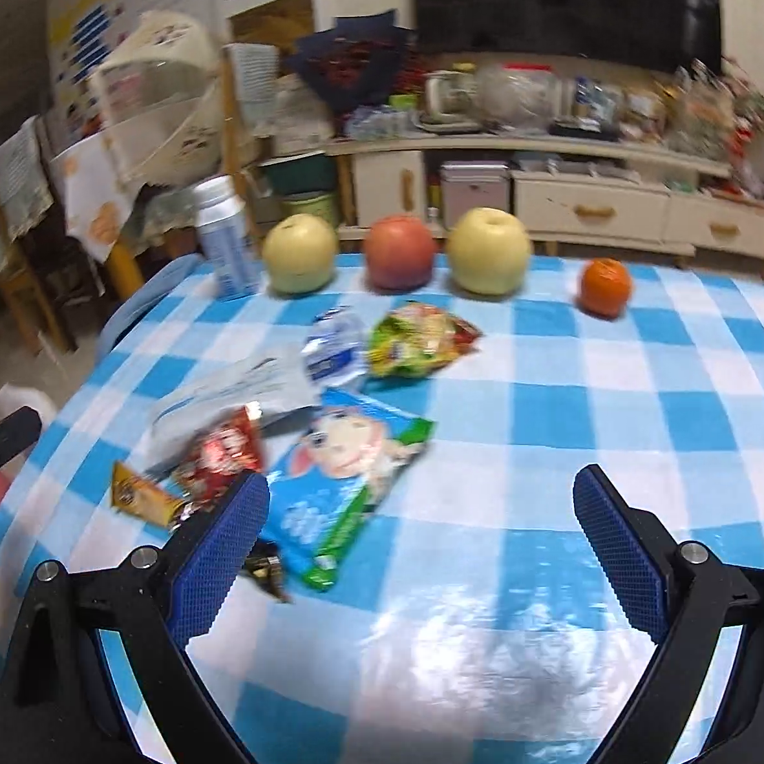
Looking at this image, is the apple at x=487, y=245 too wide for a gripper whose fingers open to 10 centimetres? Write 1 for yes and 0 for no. 0
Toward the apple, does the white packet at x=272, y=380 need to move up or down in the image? Up
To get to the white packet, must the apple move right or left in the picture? Left
